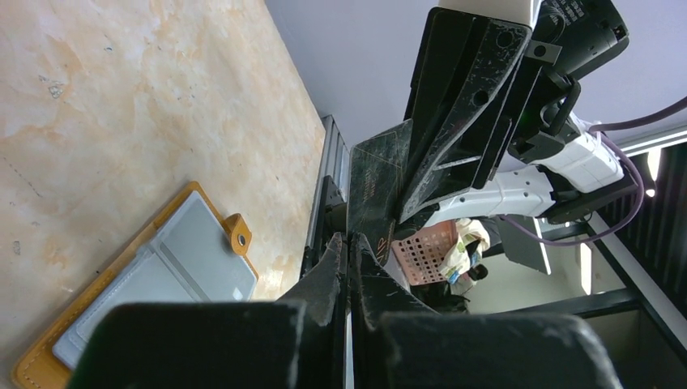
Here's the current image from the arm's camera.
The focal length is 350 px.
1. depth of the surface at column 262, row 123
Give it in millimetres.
422
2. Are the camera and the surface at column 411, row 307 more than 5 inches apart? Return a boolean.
False
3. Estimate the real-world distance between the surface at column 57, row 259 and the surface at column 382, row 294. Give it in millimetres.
164
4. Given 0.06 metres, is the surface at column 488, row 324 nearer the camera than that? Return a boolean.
True
